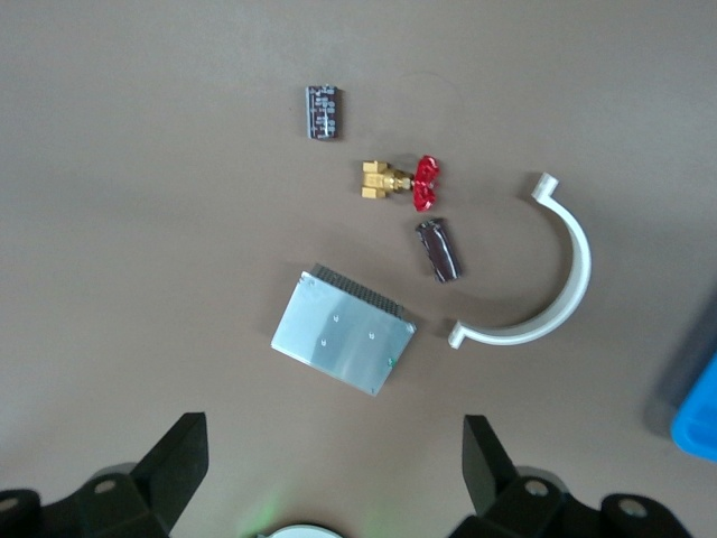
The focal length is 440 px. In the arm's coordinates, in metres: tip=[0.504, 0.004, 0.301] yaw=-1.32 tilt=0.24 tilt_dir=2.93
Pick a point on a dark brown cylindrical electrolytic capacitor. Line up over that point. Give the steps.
Dark brown cylindrical electrolytic capacitor: pixel (434, 235)
Going straight down, the gripper lands at: (384, 243)
Offset right in the picture ~ 0.050 m
Offset up in the picture ~ 0.013 m
Picture right, in the arm's axes = (cos(yaw), sin(yaw)) = (cos(-1.32), sin(-1.32)) = (0.248, -0.969)
Picture up, in the arm's axes = (-sin(yaw), cos(yaw)) = (0.969, 0.248)
Move = offset right * picture right + offset up * picture up = 0.050 * (0.248, -0.969) + 0.013 * (0.969, 0.248) = (0.025, -0.045) m
Target = tip + move = (0.504, 0.004) + (0.025, -0.045) = (0.529, -0.041) m
Distance to move = sqrt(0.025**2 + (-0.045)**2) = 0.051 m
Lined up before the move (within 0.02 m)? 0.051 >= 0.02, so no
